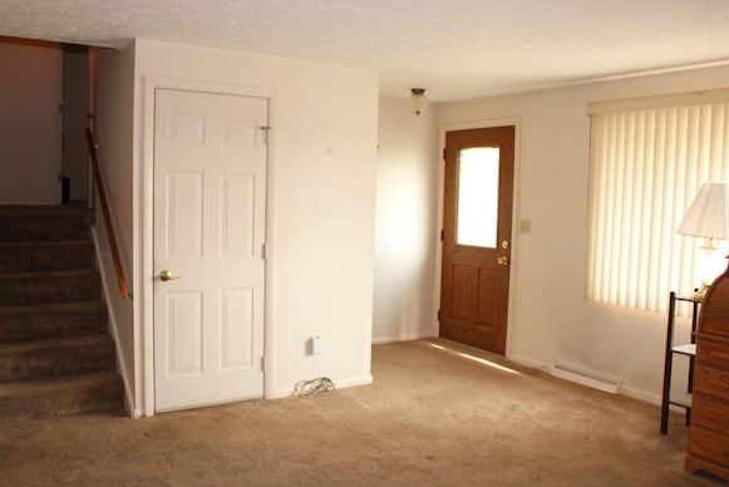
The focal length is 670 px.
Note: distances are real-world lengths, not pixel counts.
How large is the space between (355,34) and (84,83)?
4.80 meters

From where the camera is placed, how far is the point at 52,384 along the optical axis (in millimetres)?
4267

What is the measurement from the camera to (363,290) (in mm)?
5148

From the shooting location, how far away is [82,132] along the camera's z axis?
7527 mm

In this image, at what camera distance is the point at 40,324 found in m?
4.63

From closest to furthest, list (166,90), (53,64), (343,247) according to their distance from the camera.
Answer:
(166,90), (343,247), (53,64)

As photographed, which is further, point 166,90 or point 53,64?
point 53,64

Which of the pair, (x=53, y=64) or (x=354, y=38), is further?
(x=53, y=64)

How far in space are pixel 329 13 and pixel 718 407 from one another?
2882 millimetres

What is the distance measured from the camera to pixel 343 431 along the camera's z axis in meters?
4.16

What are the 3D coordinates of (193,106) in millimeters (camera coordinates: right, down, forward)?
(-1104, -889, 4302)

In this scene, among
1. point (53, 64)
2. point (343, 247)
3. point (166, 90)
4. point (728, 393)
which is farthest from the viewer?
point (53, 64)

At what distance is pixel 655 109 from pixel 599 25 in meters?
1.51

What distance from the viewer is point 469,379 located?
5327 mm

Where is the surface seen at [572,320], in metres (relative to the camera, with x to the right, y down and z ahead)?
(1.68, 0.62, 5.43)

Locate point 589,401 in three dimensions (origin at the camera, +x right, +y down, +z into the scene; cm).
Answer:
(162, 114, 485)

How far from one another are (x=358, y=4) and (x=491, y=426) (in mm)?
2702

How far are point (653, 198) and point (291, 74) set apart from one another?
8.89 ft

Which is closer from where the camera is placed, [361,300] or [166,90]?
[166,90]

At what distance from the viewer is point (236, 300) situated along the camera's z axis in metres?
4.56

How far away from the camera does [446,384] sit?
5.17 m

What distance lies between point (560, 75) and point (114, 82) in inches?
127

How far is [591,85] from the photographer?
523 centimetres
